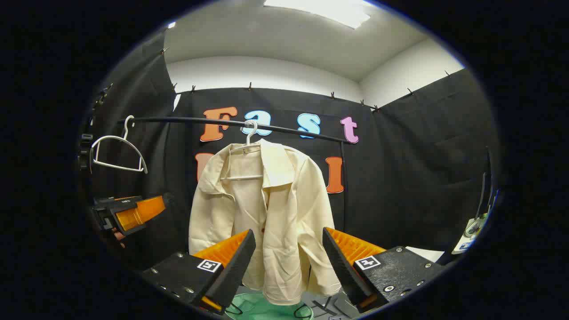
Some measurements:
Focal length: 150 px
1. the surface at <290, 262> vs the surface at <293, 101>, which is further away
the surface at <293, 101>
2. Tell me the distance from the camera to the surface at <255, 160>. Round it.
~43 cm
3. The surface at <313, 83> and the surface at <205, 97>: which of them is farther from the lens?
the surface at <313, 83>
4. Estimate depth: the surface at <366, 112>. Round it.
~126 cm
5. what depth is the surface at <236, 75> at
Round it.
~151 cm
